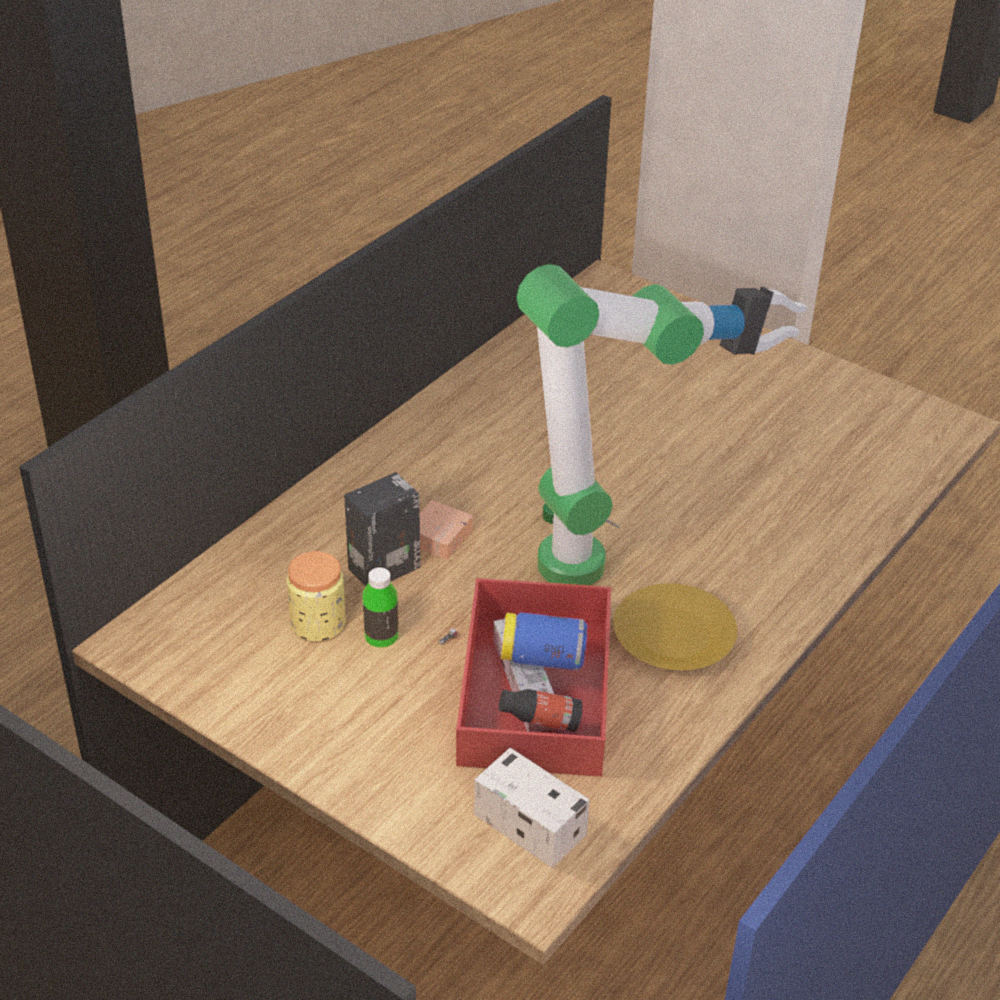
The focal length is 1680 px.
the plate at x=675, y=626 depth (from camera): 8 feet.
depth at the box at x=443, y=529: 9 feet.
